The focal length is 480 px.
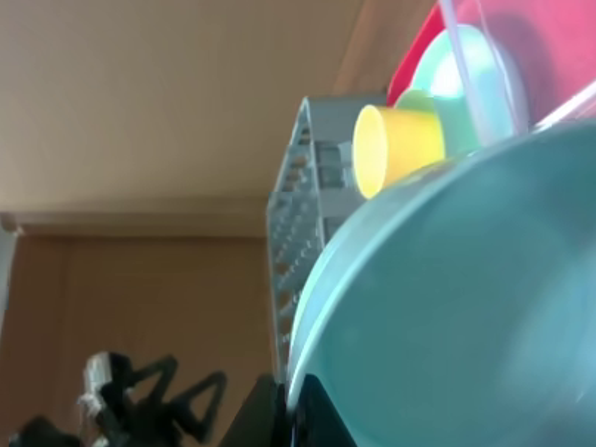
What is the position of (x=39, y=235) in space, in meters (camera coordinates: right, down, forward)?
(-0.592, 0.027, 1.077)

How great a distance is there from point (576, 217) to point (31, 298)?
1106 mm

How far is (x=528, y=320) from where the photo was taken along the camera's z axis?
0.139 metres

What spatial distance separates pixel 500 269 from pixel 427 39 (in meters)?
0.389

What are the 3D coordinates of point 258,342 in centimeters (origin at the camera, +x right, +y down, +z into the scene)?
(-8.7, 26.3, 105.6)

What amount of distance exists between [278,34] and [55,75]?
35.6 cm

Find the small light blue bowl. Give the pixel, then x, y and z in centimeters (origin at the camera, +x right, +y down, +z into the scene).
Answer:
[528,310], at (6.6, 2.5, 13.8)

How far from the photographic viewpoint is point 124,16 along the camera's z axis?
0.652 metres

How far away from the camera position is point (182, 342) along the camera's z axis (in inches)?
40.52

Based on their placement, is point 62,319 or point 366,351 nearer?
point 366,351

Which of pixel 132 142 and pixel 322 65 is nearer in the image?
pixel 322 65

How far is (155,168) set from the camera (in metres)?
1.019

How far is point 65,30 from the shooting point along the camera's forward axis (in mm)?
659

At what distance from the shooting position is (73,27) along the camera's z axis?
2.148 feet

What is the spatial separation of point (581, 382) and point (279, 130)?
83.7 cm

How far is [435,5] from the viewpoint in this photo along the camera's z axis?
42.6cm

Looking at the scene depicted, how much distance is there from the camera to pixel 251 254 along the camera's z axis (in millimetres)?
1152

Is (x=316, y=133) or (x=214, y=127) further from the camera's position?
(x=214, y=127)
